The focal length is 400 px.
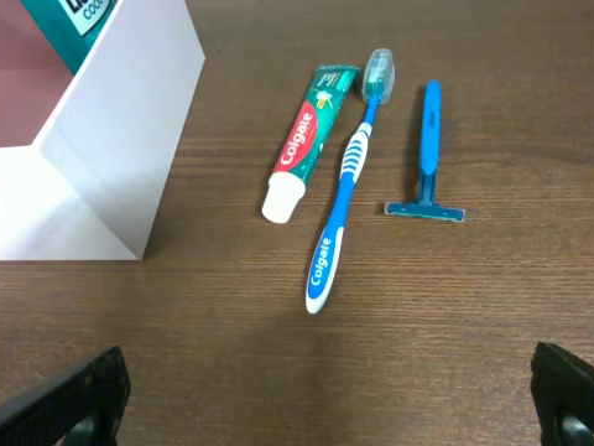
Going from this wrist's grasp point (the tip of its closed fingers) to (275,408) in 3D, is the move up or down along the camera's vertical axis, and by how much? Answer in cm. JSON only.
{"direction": "down", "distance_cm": 4.9}

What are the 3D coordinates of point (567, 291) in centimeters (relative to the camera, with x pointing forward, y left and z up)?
(19.0, -13.4, -3.4)

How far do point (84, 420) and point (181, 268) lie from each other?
15.0 centimetres

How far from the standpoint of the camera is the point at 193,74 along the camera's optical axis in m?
0.317

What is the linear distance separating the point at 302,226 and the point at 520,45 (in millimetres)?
226

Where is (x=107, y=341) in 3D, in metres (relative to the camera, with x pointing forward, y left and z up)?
(0.214, 0.098, -0.062)

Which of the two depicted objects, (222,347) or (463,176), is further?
(463,176)

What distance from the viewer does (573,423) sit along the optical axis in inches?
3.06

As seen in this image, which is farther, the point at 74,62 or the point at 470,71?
the point at 470,71

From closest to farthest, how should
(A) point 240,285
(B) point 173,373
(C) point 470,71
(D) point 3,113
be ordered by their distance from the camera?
1. (B) point 173,373
2. (A) point 240,285
3. (C) point 470,71
4. (D) point 3,113

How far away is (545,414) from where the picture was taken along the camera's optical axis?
86mm

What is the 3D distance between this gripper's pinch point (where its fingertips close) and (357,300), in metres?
0.113

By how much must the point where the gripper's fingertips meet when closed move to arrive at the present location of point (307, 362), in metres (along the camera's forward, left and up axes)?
(0.097, 0.000, -0.032)

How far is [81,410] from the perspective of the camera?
81 mm

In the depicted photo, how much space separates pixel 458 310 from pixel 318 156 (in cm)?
12.8

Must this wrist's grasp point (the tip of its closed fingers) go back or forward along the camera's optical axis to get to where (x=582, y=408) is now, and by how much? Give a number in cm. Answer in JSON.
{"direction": "back", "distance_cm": 2.1}

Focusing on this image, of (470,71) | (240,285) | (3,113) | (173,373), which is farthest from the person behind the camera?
(3,113)

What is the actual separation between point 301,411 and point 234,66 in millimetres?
266

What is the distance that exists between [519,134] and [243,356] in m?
0.214

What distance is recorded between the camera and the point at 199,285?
0.223 metres

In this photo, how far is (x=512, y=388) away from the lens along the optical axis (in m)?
0.171

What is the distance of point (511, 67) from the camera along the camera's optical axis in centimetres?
28.4

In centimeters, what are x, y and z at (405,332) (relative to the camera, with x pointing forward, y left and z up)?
(19.2, -5.3, -5.3)

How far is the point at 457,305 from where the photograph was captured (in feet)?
0.640

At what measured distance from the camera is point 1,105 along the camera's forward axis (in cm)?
33.9

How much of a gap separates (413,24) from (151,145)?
23.5 centimetres

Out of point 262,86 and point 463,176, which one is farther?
point 262,86
